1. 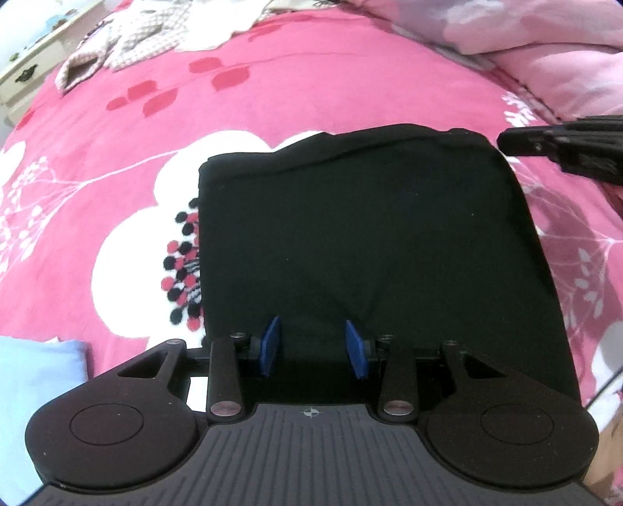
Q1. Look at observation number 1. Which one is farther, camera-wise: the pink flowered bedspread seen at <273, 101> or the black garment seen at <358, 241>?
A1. The pink flowered bedspread

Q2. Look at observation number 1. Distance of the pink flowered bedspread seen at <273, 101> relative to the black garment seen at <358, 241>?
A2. 7 inches

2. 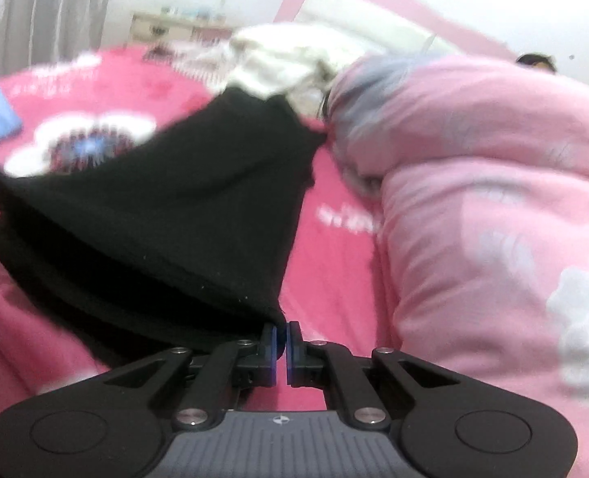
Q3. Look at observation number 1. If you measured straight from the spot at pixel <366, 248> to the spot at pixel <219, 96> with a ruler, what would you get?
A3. 9 inches

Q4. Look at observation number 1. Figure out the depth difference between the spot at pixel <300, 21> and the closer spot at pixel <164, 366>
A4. 11 inches

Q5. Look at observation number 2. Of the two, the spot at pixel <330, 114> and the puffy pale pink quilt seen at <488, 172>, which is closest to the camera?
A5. The puffy pale pink quilt seen at <488, 172>

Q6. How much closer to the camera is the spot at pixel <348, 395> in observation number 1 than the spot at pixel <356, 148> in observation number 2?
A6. 11 inches

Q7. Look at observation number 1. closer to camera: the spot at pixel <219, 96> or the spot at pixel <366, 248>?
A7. The spot at pixel <366, 248>

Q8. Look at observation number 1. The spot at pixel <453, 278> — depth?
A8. 6 inches

